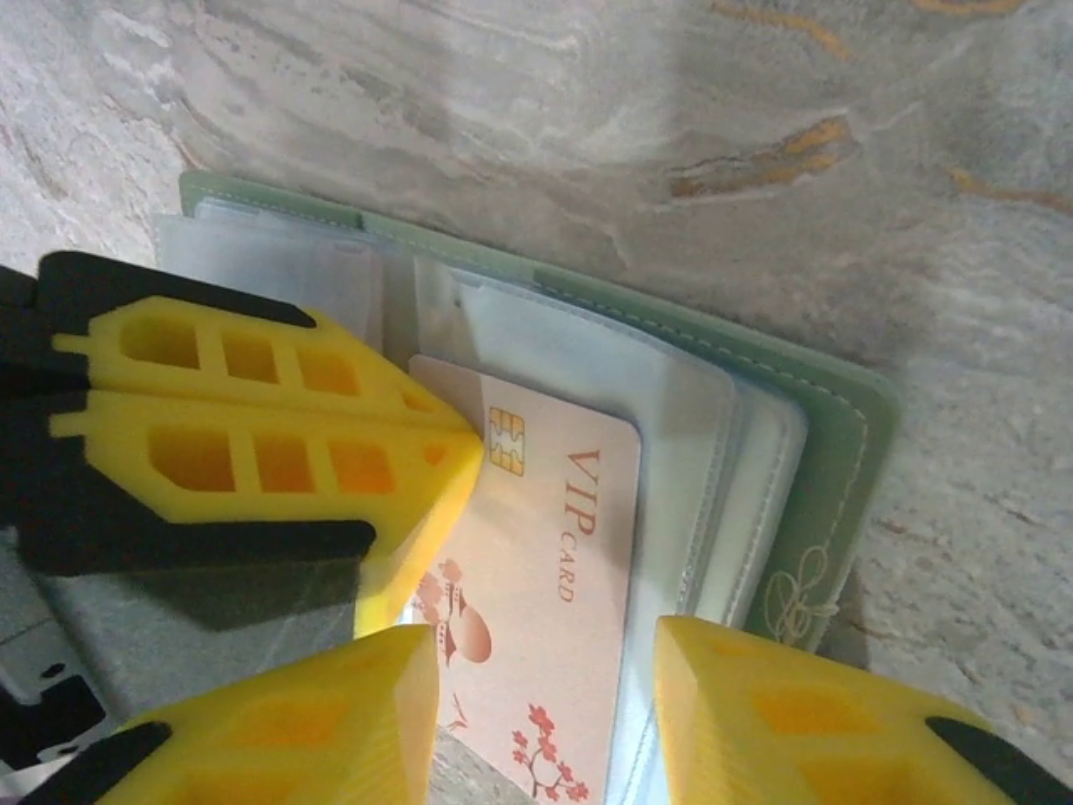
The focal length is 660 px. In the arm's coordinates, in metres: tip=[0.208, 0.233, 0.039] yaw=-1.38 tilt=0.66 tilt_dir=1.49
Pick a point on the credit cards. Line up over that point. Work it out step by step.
Credit cards: at (562, 554)
Going straight down, the gripper lands at: (615, 590)
Error right in the picture ≈ -0.011 m
Error up in the picture ≈ 0.003 m
Picture right, in the arm's axes = (cos(yaw), sin(yaw)) = (cos(-1.38), sin(-1.38)) = (0.190, -0.982)
Picture up, in the arm's axes = (-sin(yaw), cos(yaw)) = (0.982, 0.190)
Move = error right × picture right + error up × picture up = -0.011 × (0.190, -0.982) + 0.003 × (0.982, 0.190) = (0.001, 0.011) m
Goal = tip + move = (0.208, 0.233) + (0.001, 0.011) = (0.209, 0.244) m
Distance to move = √(0.001² + 0.011²) = 0.011 m
Lined up to begin with (within 0.02 m)? 0.011 < 0.02, so yes
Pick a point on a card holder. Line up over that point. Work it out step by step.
Card holder: at (839, 453)
Going straight down, the gripper lands at: (615, 590)
Error right in the picture ≈ 0.031 m
Error up in the picture ≈ 0.028 m
Picture right, in the arm's axes = (cos(yaw), sin(yaw)) = (cos(-1.38), sin(-1.38)) = (0.190, -0.982)
Picture up, in the arm's axes = (-sin(yaw), cos(yaw)) = (0.982, 0.190)
Move = error right × picture right + error up × picture up = 0.031 × (0.190, -0.982) + 0.028 × (0.982, 0.190) = (0.033, -0.025) m
Goal = tip + move = (0.208, 0.233) + (0.033, -0.025) = (0.241, 0.208) m
Distance to move = √(0.033² + (-0.025)²) = 0.041 m
Lined up to begin with (within 0.02 m)? 0.041 ≥ 0.02, so no
